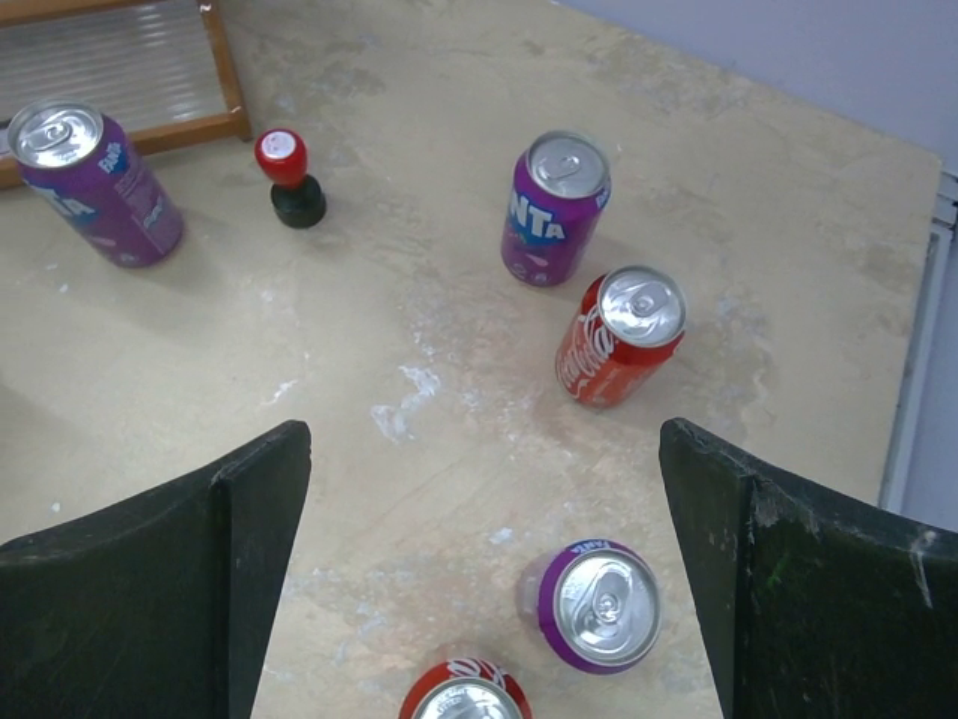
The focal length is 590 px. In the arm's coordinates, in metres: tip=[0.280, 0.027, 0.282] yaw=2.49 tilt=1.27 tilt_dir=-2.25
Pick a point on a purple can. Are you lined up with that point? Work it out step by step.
Purple can: pixel (590, 595)
Spot straight below the gripper: (459, 537)
Offset right in the picture ≈ 0.062 m
Offset up in the picture ≈ -0.038 m
Picture right, in the arm's axes = (cos(yaw), sin(yaw)) = (cos(2.49), sin(2.49)) = (-0.795, 0.606)
Picture up, in the arm's axes = (-sin(yaw), cos(yaw)) = (-0.606, -0.795)
Move = offset right × picture right + offset up × picture up = 0.062 × (-0.795, 0.606) + (-0.038) × (-0.606, -0.795) = (-0.026, 0.068) m
Target = tip + move = (0.280, 0.027) + (-0.026, 0.068) = (0.254, 0.095) m
Length of the move = √((-0.026)² + 0.068²) = 0.073 m
Lined up (within 0.02 m)? 0.073 ≥ 0.02, so no
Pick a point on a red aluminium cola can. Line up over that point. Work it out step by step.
Red aluminium cola can: pixel (626, 328)
Spot straight below the gripper: (459, 537)
Offset right in the picture ≈ 0.091 m
Offset up in the picture ≈ 0.105 m
Picture right, in the arm's axes = (cos(yaw), sin(yaw)) = (cos(2.49), sin(2.49)) = (-0.795, 0.606)
Picture up, in the arm's axes = (-sin(yaw), cos(yaw)) = (-0.606, -0.795)
Move = offset right × picture right + offset up × picture up = 0.091 × (-0.795, 0.606) + 0.105 × (-0.606, -0.795) = (-0.136, -0.028) m
Target = tip + move = (0.280, 0.027) + (-0.136, -0.028) = (0.144, -0.001) m
Length of the move = √((-0.136)² + (-0.028)²) = 0.139 m
Lined up before the move (within 0.02 m)? 0.139 ≥ 0.02, so no
